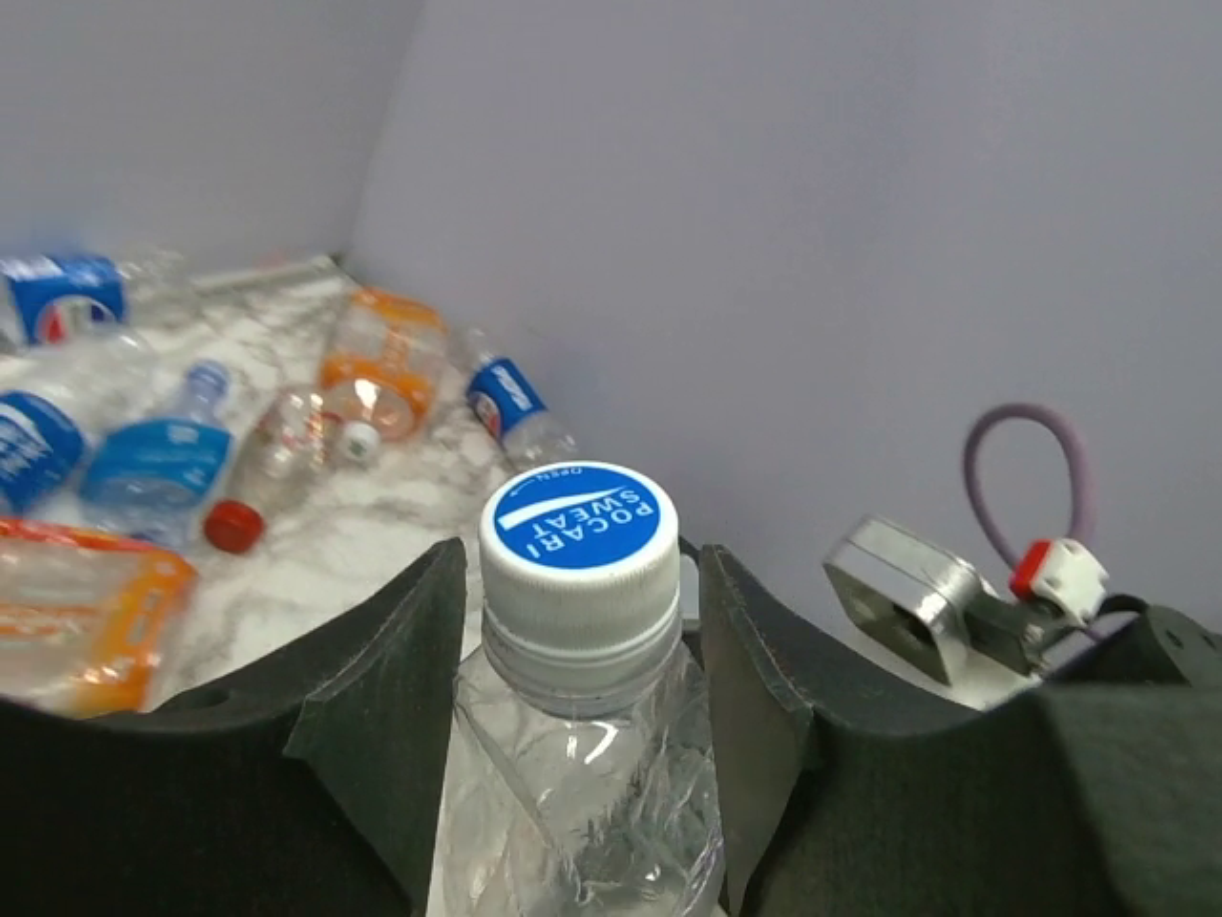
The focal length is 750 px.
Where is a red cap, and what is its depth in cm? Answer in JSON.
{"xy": [231, 526], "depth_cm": 52.7}
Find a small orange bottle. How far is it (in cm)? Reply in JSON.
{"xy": [384, 362], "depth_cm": 67.8}
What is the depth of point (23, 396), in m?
0.483
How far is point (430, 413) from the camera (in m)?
0.762
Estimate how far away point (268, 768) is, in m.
0.061
